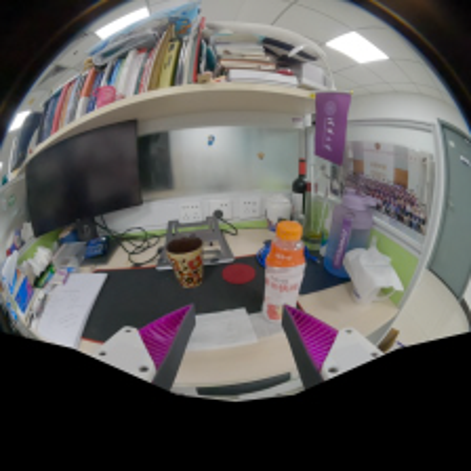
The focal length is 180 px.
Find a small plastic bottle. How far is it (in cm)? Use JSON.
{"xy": [284, 261], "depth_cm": 25.1}
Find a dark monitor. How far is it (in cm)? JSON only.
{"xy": [95, 173], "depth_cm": 47.0}
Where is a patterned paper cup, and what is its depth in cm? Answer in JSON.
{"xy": [188, 247], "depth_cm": 45.4}
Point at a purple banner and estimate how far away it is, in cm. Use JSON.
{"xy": [331, 106], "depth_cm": 32.8}
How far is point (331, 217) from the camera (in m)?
0.47
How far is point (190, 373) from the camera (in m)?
0.23
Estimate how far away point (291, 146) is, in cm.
66.8
